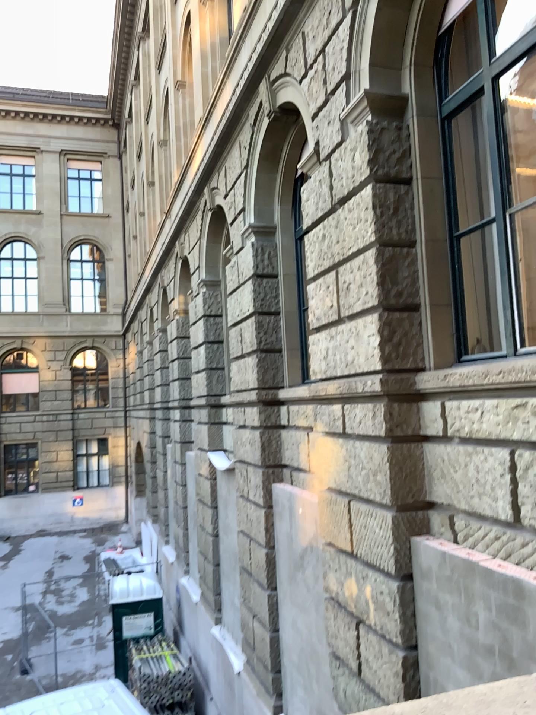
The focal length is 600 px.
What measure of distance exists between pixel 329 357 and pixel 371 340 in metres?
0.40

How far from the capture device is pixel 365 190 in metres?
4.78

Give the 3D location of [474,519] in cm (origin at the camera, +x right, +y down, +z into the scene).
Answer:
(137, 112, 393)

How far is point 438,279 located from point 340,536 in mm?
2236

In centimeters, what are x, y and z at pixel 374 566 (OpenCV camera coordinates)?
(86, 173, 475)

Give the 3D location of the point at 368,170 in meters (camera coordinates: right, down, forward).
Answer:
(0.81, -1.43, 4.76)

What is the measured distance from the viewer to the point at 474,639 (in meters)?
3.65

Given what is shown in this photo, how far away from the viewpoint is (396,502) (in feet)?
15.0

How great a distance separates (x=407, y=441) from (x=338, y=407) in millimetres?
658

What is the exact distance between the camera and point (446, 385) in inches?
167

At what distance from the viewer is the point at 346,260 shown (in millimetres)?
4895

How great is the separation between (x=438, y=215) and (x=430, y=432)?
5.66ft

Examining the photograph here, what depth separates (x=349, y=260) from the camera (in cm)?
488

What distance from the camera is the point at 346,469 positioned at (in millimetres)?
4918

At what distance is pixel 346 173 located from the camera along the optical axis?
16.2 feet

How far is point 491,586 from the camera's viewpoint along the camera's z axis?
351 centimetres
